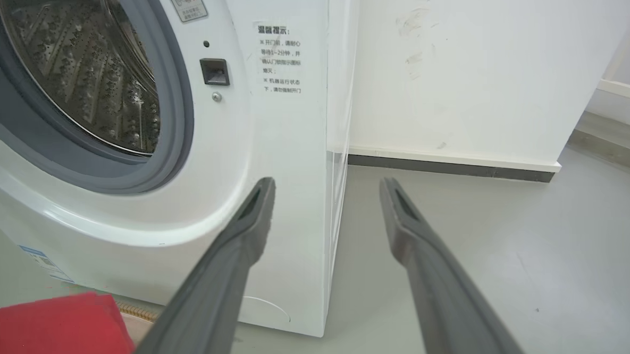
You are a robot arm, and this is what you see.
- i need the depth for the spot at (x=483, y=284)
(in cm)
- Depth: 55.6 cm.
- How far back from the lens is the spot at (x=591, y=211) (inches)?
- It's about 28.4 in away.
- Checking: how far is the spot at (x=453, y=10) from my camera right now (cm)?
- Estimated at 63.2 cm.
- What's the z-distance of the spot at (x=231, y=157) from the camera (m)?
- Somewhere near 0.278 m.
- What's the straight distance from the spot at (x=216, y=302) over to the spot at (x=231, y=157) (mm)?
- The distance is about 230 mm.
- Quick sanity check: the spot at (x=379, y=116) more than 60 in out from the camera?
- Nope
